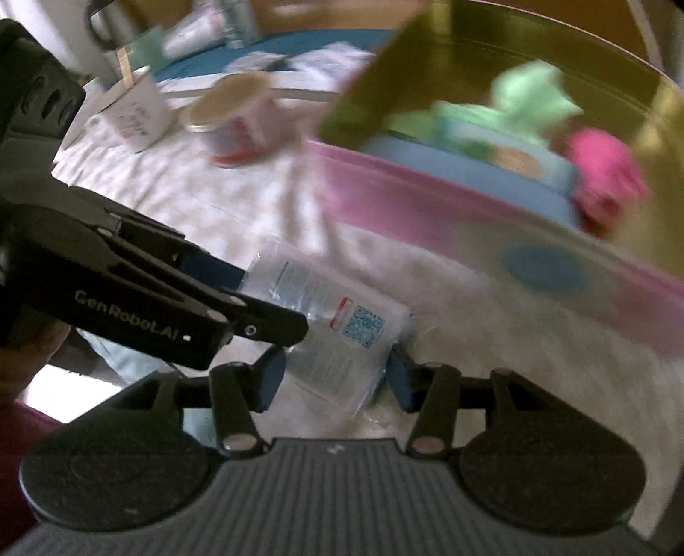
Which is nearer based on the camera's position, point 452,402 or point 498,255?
point 452,402

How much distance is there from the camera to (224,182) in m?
0.26

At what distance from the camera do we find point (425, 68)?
25.2 centimetres

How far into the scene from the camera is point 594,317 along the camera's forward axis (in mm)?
147

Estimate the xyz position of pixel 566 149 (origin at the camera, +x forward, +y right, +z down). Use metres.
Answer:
(0.192, 0.188, -0.108)

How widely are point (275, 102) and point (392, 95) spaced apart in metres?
0.10

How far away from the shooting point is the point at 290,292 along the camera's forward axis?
0.542 feet

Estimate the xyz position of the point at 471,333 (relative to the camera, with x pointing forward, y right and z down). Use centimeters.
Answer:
(16.4, 7.5, 2.9)

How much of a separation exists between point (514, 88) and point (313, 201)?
164 millimetres

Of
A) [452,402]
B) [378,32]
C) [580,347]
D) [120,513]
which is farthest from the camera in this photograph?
[378,32]

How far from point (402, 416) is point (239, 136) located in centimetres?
22.9

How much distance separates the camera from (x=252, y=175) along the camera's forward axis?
252mm

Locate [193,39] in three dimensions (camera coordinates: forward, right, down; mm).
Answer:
(406, -260, -438)

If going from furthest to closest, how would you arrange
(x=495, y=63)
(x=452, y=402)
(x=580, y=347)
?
(x=495, y=63)
(x=580, y=347)
(x=452, y=402)

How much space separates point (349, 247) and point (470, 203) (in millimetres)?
87

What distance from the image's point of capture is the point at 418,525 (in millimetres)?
37

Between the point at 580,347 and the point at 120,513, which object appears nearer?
the point at 120,513

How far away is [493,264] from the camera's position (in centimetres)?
16.4

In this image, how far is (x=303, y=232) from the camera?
0.22 metres

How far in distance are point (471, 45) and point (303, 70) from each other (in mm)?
198

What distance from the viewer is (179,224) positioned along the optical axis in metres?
0.25

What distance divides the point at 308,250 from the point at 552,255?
148mm

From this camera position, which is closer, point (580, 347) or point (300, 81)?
point (580, 347)
